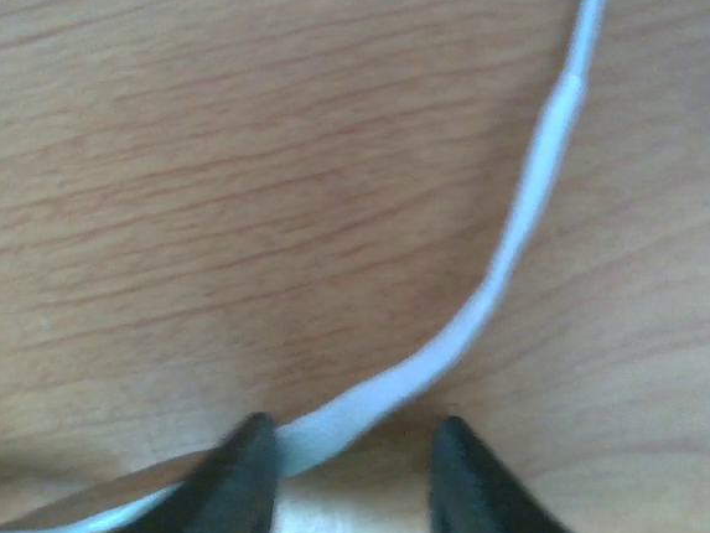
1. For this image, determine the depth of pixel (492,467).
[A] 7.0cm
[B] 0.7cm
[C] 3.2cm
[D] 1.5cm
A
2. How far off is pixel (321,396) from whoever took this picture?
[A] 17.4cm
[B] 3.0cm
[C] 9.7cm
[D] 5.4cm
C
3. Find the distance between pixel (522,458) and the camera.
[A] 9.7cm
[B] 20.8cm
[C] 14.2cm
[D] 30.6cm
A
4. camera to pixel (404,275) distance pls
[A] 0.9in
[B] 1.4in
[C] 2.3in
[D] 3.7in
D
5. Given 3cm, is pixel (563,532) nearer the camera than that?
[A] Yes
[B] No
B
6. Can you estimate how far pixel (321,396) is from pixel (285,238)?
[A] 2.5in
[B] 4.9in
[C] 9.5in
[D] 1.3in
D
